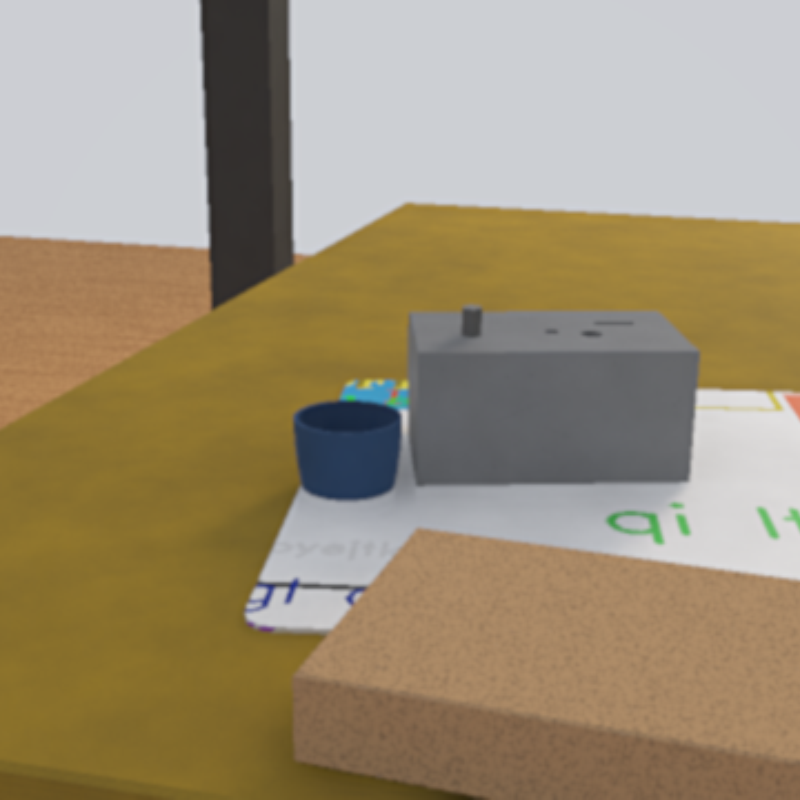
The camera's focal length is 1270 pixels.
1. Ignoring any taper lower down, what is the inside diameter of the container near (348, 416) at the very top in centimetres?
Roughly 4cm.
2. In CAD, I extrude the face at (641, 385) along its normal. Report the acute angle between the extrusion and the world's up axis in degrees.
Roughly 90°.
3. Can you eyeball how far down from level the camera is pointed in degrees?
Roughly 17°.
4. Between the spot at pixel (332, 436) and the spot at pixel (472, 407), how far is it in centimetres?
Roughly 6cm.
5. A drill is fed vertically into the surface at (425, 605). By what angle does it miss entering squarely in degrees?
Roughly 0°.
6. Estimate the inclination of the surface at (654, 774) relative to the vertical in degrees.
Roughly 0°.
